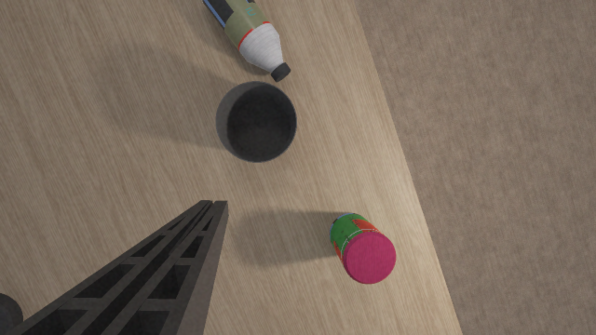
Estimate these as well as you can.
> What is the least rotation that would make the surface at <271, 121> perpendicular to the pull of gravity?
0 degrees
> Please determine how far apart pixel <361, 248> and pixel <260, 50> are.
12 in
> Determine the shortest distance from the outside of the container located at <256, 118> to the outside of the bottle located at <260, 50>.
1 in
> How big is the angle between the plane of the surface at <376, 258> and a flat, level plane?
0 degrees
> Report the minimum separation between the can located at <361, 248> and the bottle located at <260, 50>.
10 in
